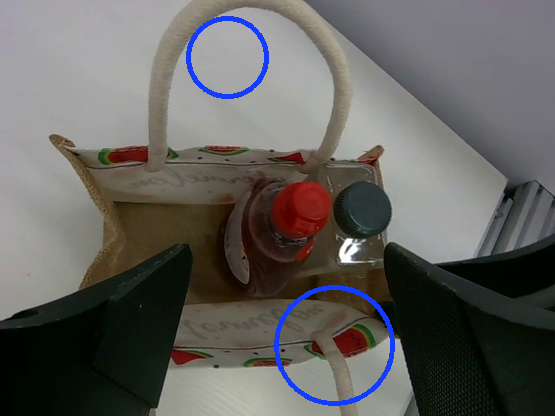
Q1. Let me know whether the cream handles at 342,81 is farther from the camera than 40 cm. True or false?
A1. False.

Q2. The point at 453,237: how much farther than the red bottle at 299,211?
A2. Depth difference is 28 cm.

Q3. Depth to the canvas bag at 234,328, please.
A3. 26 cm from the camera.

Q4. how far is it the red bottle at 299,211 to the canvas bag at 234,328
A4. 14 cm

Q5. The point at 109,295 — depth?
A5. About 9 cm.

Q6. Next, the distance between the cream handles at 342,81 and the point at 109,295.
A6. approx 15 cm

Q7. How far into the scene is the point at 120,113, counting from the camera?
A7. I'd say 36 cm.

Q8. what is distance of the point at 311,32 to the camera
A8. Close to 16 cm.

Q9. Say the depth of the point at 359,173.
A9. The camera is 24 cm from the point at 359,173.

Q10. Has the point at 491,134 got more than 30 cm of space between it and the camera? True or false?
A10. True.

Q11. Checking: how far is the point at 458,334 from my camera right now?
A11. Around 8 cm.

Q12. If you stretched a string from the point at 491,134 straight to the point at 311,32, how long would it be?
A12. The distance is about 45 cm.

